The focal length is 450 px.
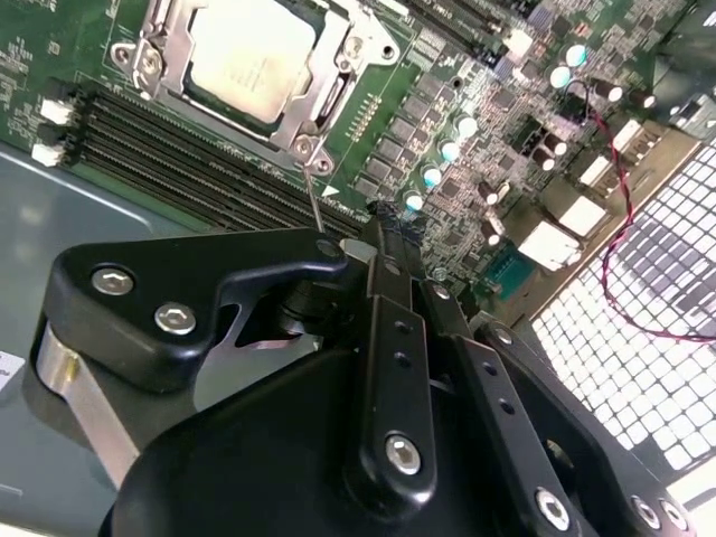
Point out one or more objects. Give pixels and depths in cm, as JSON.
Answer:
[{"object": "cpu cover", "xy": [333, 88], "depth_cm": 18.4}, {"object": "thin metal locking lever", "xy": [317, 209], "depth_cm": 21.3}]

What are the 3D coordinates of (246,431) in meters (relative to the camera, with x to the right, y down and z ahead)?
(-0.016, 0.023, 0.063)

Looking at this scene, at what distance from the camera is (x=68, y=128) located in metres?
0.185

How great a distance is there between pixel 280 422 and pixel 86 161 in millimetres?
189

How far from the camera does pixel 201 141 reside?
19.8 cm

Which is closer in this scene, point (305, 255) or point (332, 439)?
point (332, 439)

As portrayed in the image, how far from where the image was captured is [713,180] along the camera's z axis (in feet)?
0.509

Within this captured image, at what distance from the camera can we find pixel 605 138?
19.0cm

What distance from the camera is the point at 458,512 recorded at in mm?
65

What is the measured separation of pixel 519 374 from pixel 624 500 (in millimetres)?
33

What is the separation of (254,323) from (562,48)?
6.56 inches

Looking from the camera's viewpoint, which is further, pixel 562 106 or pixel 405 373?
pixel 562 106

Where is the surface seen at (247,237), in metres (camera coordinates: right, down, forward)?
(-0.024, -0.006, 0.100)

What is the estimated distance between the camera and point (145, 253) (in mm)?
81

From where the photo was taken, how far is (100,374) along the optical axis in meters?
0.070

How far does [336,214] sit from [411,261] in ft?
0.293

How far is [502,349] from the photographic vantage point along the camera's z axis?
0.110 meters

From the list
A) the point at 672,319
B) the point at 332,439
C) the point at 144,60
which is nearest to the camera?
the point at 332,439
